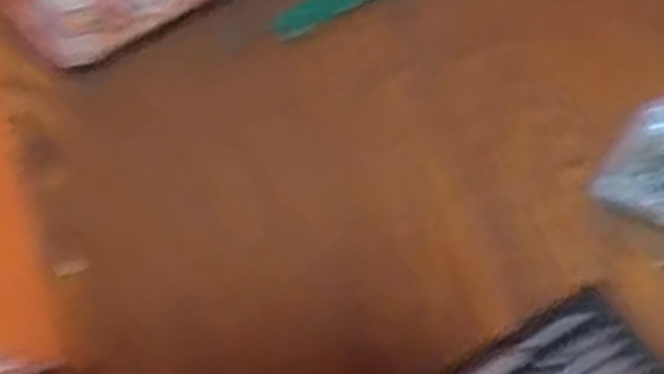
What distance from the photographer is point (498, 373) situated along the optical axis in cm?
36.5

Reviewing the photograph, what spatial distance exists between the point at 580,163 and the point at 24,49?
11.29 inches

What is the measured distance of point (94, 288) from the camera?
0.42 meters

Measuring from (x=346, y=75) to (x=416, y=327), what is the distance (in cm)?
15.1

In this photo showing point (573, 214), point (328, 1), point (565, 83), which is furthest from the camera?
point (328, 1)

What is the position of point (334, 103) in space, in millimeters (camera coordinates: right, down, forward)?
(2, -41, 480)

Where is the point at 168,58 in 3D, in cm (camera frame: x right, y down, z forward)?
(-8.2, -6.5, 49.8)

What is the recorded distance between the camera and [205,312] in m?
0.41

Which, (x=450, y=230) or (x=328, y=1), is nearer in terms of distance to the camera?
(x=450, y=230)

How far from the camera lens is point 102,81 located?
498mm

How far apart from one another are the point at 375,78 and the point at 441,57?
35 millimetres

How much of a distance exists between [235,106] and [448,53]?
0.362 feet

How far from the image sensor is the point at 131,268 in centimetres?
42.9

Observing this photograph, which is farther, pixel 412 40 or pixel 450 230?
pixel 412 40

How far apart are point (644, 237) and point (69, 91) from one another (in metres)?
0.29

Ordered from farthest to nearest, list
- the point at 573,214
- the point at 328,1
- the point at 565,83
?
1. the point at 328,1
2. the point at 565,83
3. the point at 573,214

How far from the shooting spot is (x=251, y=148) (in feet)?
1.55

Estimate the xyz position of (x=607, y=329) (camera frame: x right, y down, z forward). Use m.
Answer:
(0.110, 0.057, 0.370)

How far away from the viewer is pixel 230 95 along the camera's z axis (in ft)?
1.61

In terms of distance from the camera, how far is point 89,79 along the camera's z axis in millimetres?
498

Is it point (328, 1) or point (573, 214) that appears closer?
point (573, 214)

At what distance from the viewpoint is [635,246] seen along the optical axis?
1.322ft

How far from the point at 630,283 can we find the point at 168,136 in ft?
0.77
